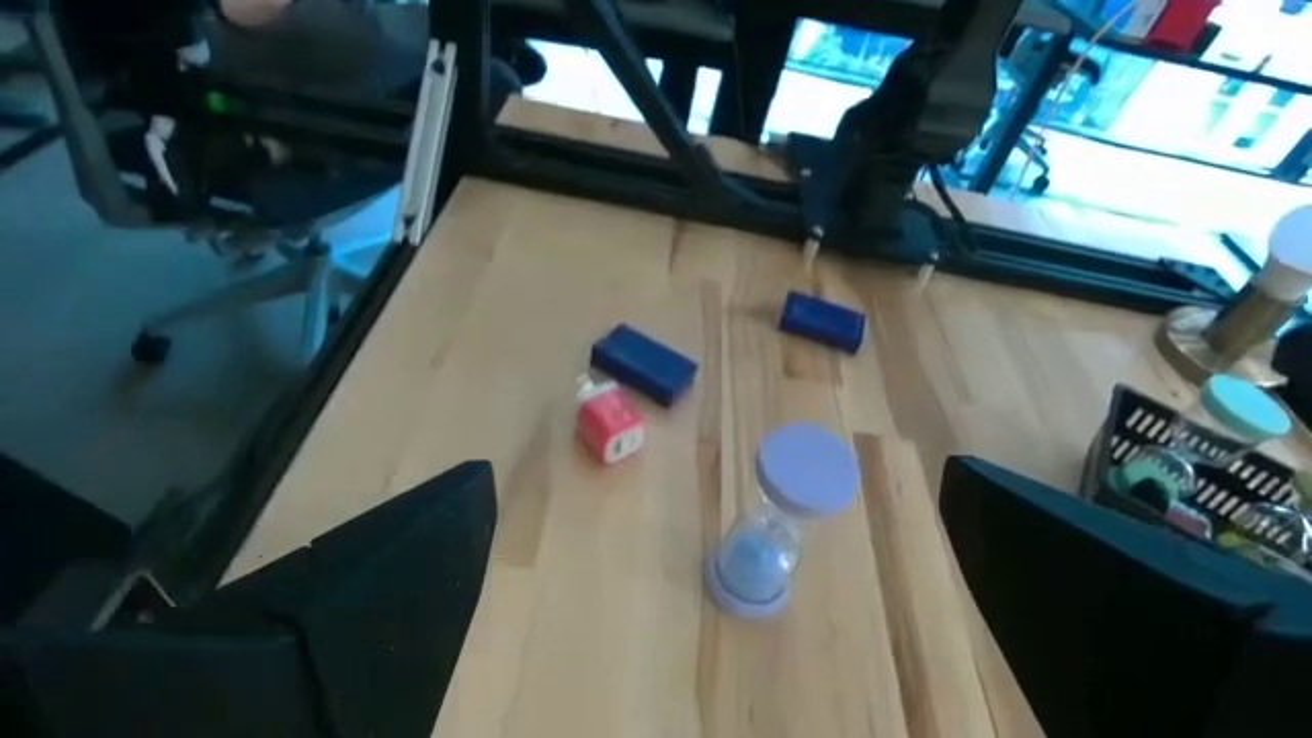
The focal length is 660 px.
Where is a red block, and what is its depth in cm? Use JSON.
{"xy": [611, 427], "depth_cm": 36.6}
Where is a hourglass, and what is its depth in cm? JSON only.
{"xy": [780, 519], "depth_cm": 28.3}
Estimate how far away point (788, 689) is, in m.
0.307
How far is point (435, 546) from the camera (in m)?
0.083
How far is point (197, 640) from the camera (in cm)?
4.7
